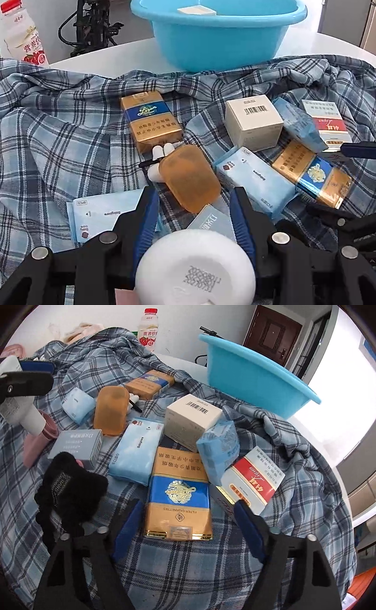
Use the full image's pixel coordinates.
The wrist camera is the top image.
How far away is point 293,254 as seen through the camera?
0.07 meters

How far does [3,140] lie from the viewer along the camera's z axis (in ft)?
0.71

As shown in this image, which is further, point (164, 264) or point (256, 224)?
point (256, 224)

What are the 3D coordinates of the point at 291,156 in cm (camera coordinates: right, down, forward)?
(10.9, 0.5, 23.1)

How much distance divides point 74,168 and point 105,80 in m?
0.14

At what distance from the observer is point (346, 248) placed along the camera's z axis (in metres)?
0.07

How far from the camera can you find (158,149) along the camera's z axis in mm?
255

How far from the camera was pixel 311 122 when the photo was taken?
216 mm

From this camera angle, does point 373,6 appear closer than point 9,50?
No

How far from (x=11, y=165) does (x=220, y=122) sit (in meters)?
0.26

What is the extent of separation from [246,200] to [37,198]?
0.22 m

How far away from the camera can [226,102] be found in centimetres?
26.6

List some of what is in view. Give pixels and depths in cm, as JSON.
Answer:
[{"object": "blue basin", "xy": [218, 27], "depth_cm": 25.0}, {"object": "white bottle", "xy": [194, 281], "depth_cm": 6.2}]

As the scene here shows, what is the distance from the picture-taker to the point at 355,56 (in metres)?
0.43

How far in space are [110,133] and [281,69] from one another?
23.8cm

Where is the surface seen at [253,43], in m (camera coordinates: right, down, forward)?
(0.090, -0.149, 0.291)

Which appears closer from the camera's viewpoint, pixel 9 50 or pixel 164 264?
pixel 164 264

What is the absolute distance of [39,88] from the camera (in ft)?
0.97
